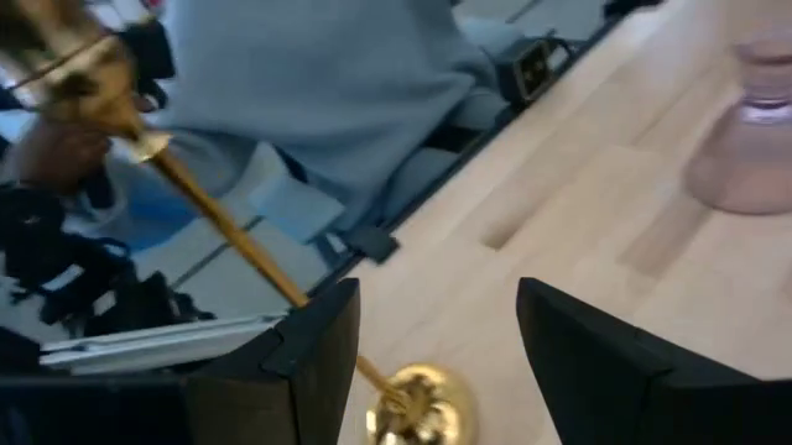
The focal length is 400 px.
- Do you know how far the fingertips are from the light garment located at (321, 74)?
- 362 mm
